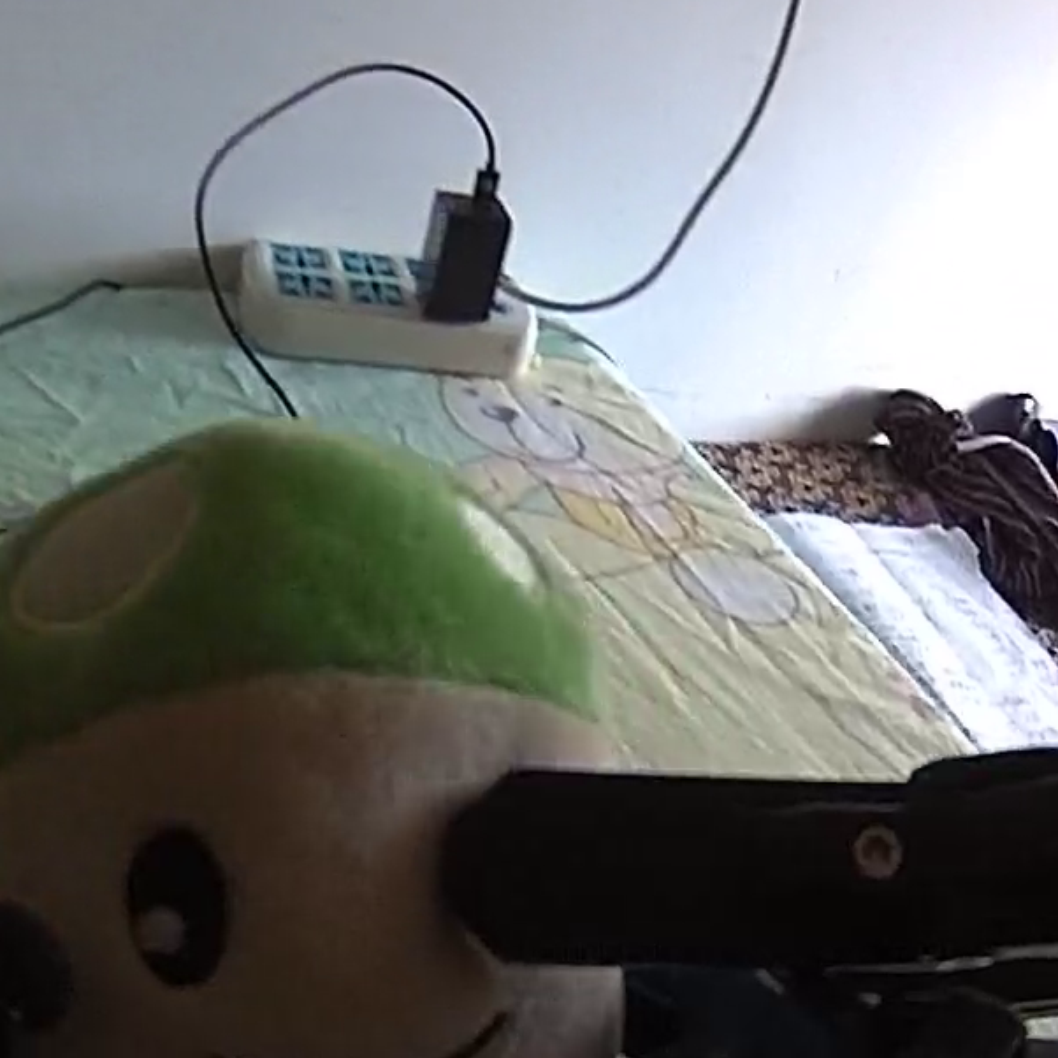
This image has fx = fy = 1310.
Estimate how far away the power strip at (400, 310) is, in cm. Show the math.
Physical size ≈ 16.8 cm
Endpoints: (238, 294), (535, 325)
Size in the image = √((535 − 238)² + (325 − 294)²) = 299 px
Depth = focal length × physical size ÷ size in the image = 1310 × 16.8 ÷ 299 = 73.6 cm
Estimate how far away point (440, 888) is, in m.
0.116
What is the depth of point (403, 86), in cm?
72.9
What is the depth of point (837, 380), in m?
1.044
